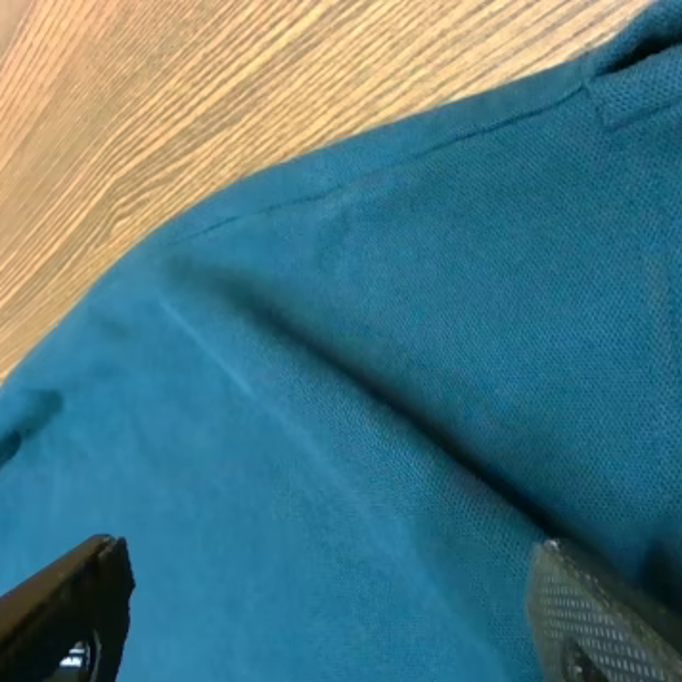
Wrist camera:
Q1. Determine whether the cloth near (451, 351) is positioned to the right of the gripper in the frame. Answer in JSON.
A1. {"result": true}

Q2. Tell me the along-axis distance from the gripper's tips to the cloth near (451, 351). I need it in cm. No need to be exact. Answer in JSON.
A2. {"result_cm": 8}

